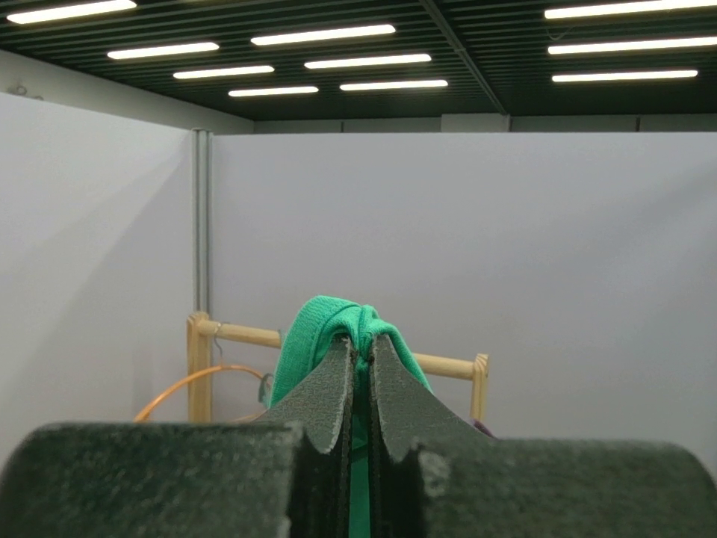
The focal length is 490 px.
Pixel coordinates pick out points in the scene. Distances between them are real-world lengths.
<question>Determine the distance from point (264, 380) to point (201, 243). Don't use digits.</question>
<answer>thirty-four centimetres</answer>
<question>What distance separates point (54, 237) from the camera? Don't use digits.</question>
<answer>seventy-nine centimetres</answer>
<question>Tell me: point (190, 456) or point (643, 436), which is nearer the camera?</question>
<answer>point (190, 456)</answer>
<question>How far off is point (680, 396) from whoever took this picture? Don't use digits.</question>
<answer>seventy-seven centimetres</answer>
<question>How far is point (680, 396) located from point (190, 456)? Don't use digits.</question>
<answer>ninety-three centimetres</answer>
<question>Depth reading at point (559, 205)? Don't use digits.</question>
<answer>eighty-one centimetres</answer>
